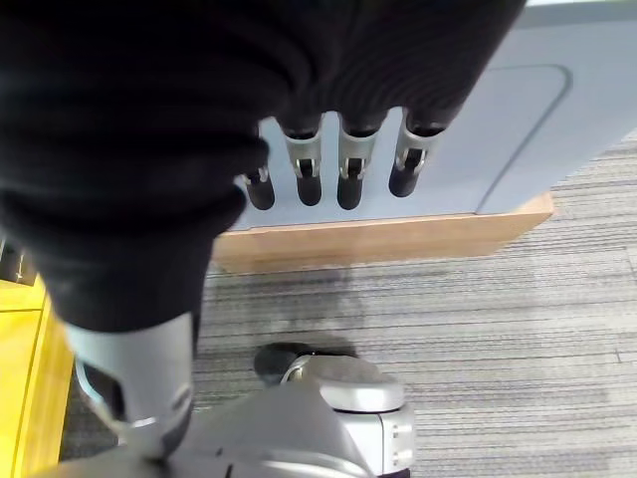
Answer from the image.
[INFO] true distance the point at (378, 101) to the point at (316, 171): 64 millimetres
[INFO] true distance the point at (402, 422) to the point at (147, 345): 269 millimetres
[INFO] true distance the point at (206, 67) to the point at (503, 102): 271 millimetres
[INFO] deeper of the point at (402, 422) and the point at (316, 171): the point at (402, 422)
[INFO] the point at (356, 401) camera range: 265 millimetres
